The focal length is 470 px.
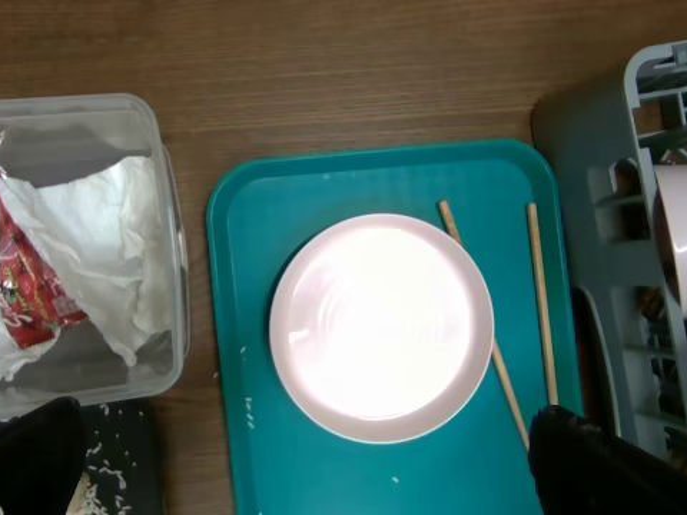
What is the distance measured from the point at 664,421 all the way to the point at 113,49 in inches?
20.60

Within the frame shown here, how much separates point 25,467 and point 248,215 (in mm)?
320

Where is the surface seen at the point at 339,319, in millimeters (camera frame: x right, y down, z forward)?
(-4, 52, 390)

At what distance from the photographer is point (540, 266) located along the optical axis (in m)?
0.423

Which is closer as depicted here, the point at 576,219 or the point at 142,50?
the point at 142,50

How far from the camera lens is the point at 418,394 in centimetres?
40.0

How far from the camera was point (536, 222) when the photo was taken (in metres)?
0.424

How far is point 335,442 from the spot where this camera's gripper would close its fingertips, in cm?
31.9

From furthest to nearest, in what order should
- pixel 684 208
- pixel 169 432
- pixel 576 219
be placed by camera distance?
1. pixel 576 219
2. pixel 169 432
3. pixel 684 208

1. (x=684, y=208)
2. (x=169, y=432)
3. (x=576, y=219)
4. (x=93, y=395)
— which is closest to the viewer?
(x=93, y=395)

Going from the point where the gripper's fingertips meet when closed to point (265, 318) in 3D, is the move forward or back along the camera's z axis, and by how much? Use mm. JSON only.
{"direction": "forward", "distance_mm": 288}

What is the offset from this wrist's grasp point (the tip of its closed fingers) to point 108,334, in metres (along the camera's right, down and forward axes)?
(-0.158, 0.020, 0.220)

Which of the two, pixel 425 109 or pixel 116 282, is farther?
pixel 425 109

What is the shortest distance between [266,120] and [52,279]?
208 millimetres

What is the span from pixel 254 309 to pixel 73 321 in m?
0.135

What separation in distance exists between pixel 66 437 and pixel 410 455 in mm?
361

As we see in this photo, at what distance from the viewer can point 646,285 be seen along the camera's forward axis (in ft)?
1.149

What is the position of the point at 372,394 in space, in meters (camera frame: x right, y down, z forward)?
(0.024, 0.115, 0.393)

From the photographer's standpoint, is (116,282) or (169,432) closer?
(116,282)

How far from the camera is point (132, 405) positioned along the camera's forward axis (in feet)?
1.169

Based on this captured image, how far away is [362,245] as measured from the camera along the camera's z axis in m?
0.393

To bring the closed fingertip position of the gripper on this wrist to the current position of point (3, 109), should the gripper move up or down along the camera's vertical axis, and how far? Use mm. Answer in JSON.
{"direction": "up", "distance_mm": 122}

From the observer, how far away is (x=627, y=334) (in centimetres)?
38.1

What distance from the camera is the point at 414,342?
0.401 m

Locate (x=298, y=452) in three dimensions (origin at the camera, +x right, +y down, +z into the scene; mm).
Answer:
(-38, 163, 384)

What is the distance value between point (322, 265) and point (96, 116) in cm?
19.8

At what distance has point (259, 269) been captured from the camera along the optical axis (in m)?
0.384
